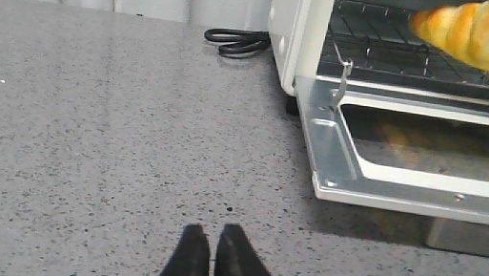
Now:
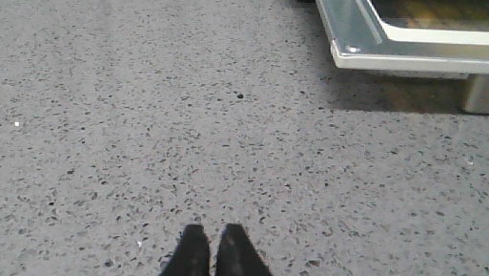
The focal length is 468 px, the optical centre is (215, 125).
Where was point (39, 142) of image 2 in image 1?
[46, 241]
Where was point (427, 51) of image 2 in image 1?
[396, 191]
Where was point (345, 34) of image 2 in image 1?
[325, 166]
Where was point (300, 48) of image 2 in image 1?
[286, 163]
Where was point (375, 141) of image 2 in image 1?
[346, 269]
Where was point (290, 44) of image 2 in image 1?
[277, 158]
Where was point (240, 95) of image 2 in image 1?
[230, 208]
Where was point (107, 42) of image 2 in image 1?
[113, 139]
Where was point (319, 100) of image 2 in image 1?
[300, 220]
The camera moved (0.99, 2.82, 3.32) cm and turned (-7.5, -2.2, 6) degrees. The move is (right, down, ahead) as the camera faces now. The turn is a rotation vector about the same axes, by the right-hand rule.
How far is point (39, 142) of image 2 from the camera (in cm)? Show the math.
In image 1: (46, 241)
Lens distortion: small
Corrected for the turn = (46, 241) rotated by (7.5, 2.2, -6) degrees = (79, 192)
Disparity in y = 192 - 142 = 50 px
Pixels from centre = 192 - 125 = 67 px
Depth = (focal length · move down - pixels from centre · move ahead) / disparity = (468 · 2.82 - 67 · 3.32) / 50 = (1319.76 - 222.44) / 50 = 1097.32 / 50 = 21.9 cm
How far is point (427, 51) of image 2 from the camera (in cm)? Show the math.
In image 1: (396, 191)
Lens distortion: small
Corrected for the turn = (396, 191) rotated by (7.5, 2.2, -6) degrees = (418, 110)
Disparity in y = 110 - 51 = 59 px
Pixels from centre = 110 - 125 = -15 px
Depth = (focal length · move down - pixels from centre · move ahead) / disparity = (468 · 2.82 - (-15) · 3.32) / 59 = (1319.76 - (-49.8)) / 59 = 1369.56 / 59 = 23.2 cm
